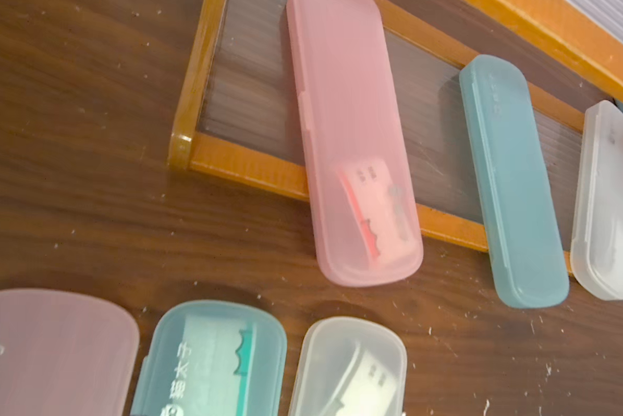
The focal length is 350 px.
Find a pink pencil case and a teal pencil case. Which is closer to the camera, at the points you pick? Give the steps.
Pink pencil case: at (365, 223), depth: about 23.2 cm
Teal pencil case: at (511, 173), depth: about 31.3 cm
Depths: 23.2 < 31.3
Closer: pink pencil case
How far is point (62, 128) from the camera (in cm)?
20.4
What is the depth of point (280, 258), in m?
0.244
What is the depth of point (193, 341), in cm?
19.3
